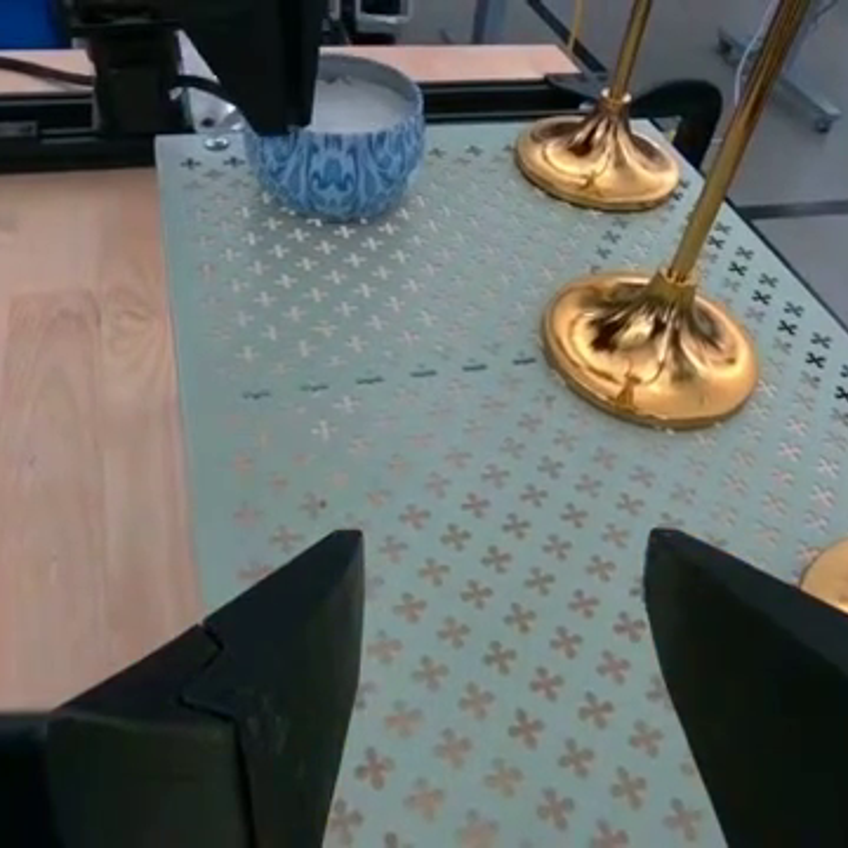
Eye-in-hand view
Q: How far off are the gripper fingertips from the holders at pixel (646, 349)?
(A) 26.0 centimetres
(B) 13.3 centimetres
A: B
